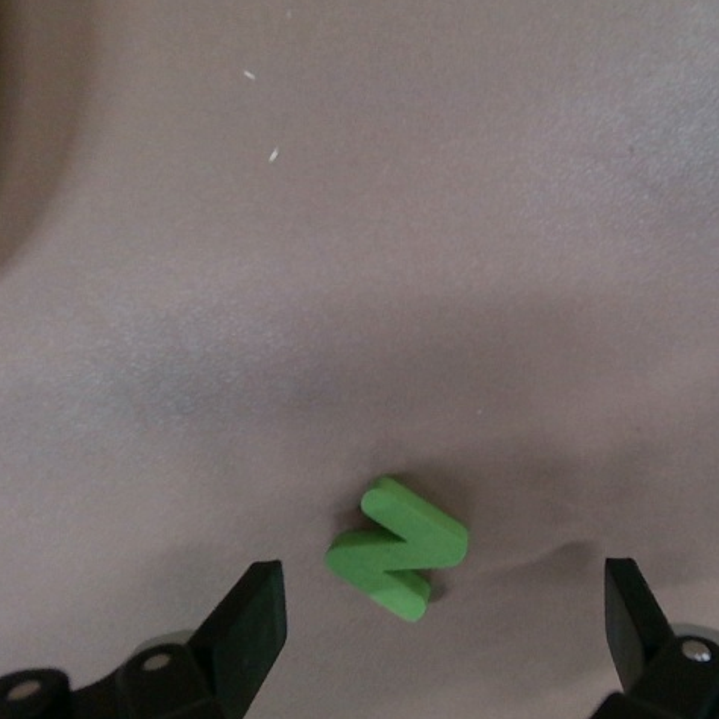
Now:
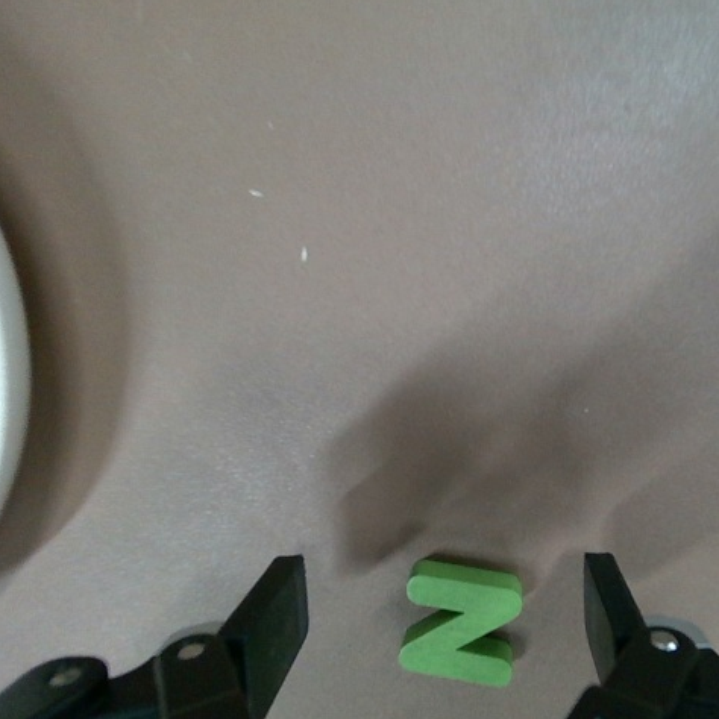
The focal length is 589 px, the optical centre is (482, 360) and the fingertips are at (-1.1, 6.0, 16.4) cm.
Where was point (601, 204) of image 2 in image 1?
[571, 228]
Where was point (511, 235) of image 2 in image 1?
[476, 222]
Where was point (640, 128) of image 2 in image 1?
[636, 173]
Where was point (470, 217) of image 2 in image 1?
[445, 188]
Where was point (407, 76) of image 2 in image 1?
[440, 26]
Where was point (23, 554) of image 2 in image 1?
out of view
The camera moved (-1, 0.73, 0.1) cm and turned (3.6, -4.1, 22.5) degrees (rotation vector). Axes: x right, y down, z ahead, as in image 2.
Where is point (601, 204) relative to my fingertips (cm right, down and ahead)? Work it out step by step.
In image 1: (571, 228)
Lens distortion: small
With the camera's turn undone = (571, 228) rotated by (-3.6, 4.1, -22.5) degrees = (562, 232)
Shift in x = 562 - 601 = -39 px
Pixels from centre = 562 - 482 = 80 px
Depth = (focal length * move right - pixels from centre * move ahead) / shift = (589 * (-1) - 80 * 0.1) / (-39) = (-589 - 8) / (-39) = -597 / (-39) = 15.3 cm
Right of the camera = (x - centre x) * depth / focal length = (601 - 482) * 15.3 / 589 = 3.1 cm
Down from the camera = (y - centre y) * depth / focal length = (204 - 360) * 15.3 / 589 = -4.1 cm
Offset = (right, down, depth) - fingertips = (3.1, -4.1, 15.3) - (-1.1, 6.0, 16.4) = (4.2, -10.1, -1.1) cm
Is that point where the fingertips would close? no
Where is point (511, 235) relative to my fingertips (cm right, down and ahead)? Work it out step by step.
In image 1: (476, 222)
Lens distortion: small
With the camera's turn undone = (476, 222) rotated by (-3.6, 4.1, -22.5) degrees = (472, 264)
Shift in x = 472 - 511 = -39 px
Pixels from centre = 472 - 482 = -10 px
Depth = (focal length * move right - pixels from centre * move ahead) / shift = (589 * (-1) - (-10) * 0.1) / (-39) = (-589 - (-1)) / (-39) = -588 / (-39) = 15.1 cm
Right of the camera = (x - centre x) * depth / focal length = (511 - 482) * 15.1 / 589 = 0.7 cm
Down from the camera = (y - centre y) * depth / focal length = (235 - 360) * 15.1 / 589 = -3.2 cm
Offset = (right, down, depth) - fingertips = (0.7, -3.2, 15.1) - (-1.1, 6.0, 16.4) = (1.8, -9.2, -1.3) cm
Is that point where the fingertips would close? no
